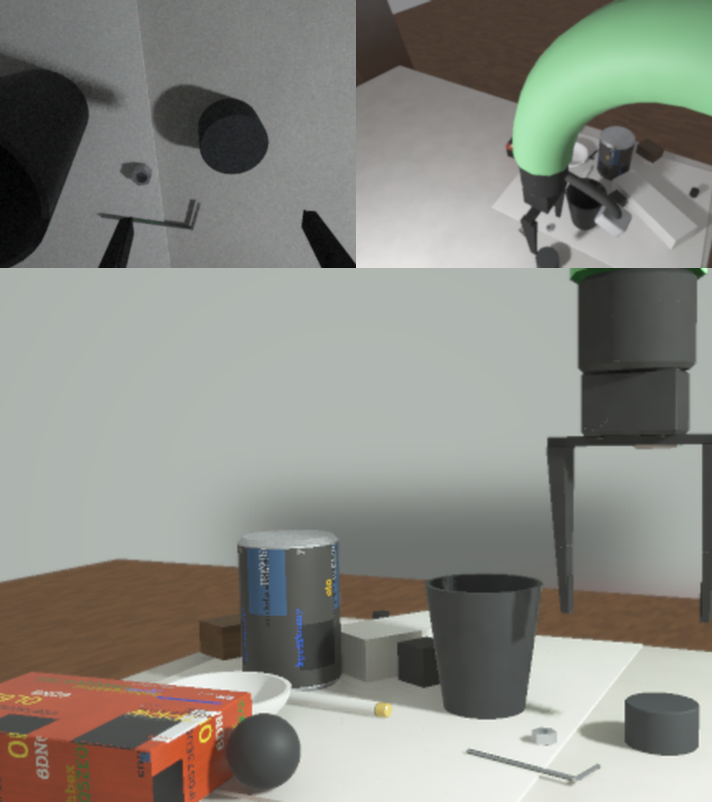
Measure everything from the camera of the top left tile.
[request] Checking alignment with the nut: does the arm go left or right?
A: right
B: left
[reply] B
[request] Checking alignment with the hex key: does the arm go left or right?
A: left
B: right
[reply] A
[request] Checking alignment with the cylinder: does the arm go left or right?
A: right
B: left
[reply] A
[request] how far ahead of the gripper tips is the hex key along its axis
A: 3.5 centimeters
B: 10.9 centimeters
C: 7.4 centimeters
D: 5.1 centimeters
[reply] C
